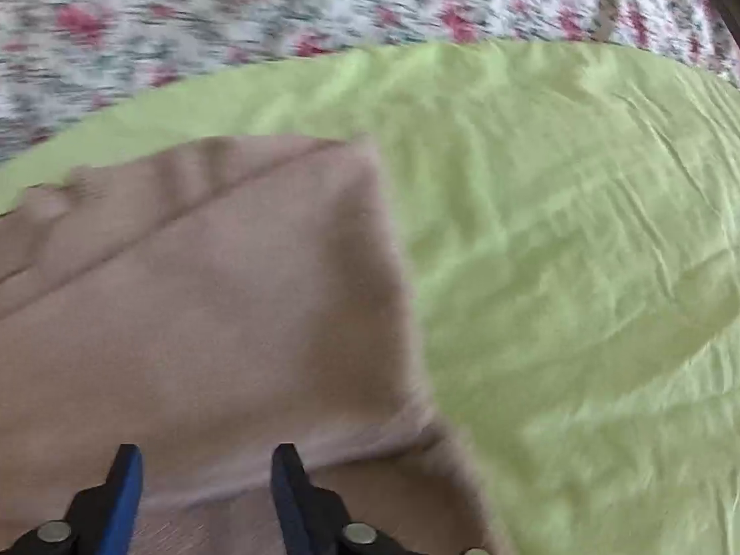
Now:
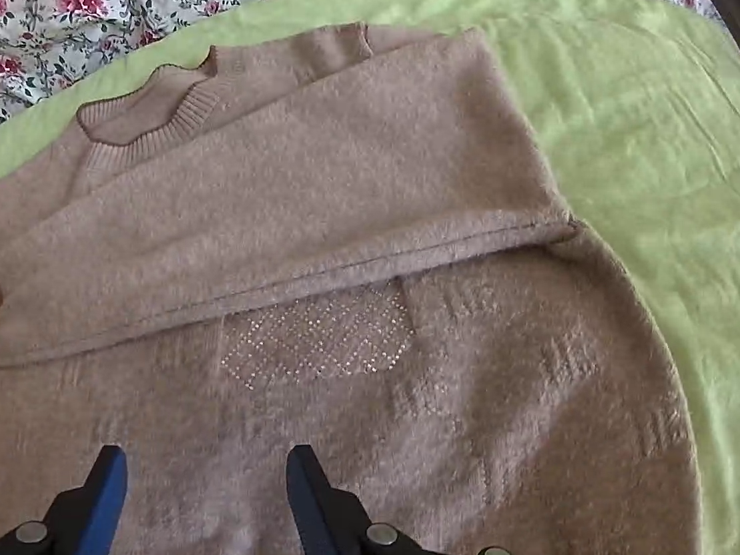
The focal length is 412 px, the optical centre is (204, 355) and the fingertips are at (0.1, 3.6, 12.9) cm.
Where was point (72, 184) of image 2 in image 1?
out of view
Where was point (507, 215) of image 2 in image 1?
[351, 423]
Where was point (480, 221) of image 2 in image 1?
[320, 429]
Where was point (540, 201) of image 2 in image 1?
[390, 405]
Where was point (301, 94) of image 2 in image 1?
[151, 242]
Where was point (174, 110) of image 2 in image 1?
[34, 251]
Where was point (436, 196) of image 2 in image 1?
[278, 390]
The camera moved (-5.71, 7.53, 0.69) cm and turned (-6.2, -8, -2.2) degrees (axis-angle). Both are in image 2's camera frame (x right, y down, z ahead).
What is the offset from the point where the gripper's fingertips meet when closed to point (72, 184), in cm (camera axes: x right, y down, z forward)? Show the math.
Same point in image 1: out of view, so can't triangulate
Estimated depth ≈ 30.2 cm
Right of the camera ≈ -10.7 cm
Down from the camera ≈ -13.9 cm
From the fingertips = (right, down, depth) − fingertips = (-10.7, -13.9, 30.2) − (0.1, 3.6, 12.9) = (-10.8, -17.5, 17.3) cm
Is that point where the fingertips would close? no
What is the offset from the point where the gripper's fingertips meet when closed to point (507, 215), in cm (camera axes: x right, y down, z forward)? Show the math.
Same point in image 1: (351, 423)
Lens distortion: too large to triangulate
Estimated depth ≈ 13.2 cm
Right of the camera ≈ 12.9 cm
Down from the camera ≈ -5.9 cm
From the fingertips = (right, down, depth) − fingertips = (12.9, -5.9, 13.2) − (0.1, 3.6, 12.9) = (12.8, -9.5, 0.3) cm
Is that point where the fingertips would close? no
